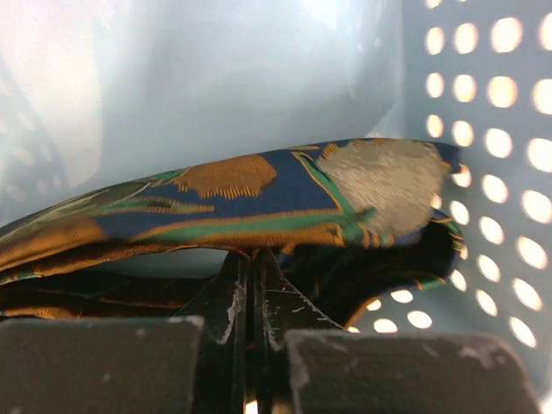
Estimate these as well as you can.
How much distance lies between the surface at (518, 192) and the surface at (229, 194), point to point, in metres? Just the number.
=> 0.08
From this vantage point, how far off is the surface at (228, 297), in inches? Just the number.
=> 4
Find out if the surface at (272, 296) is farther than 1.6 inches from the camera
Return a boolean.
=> True
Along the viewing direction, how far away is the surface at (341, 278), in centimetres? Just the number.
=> 16
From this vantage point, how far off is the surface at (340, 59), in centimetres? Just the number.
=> 15
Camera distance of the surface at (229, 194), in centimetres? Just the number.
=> 11
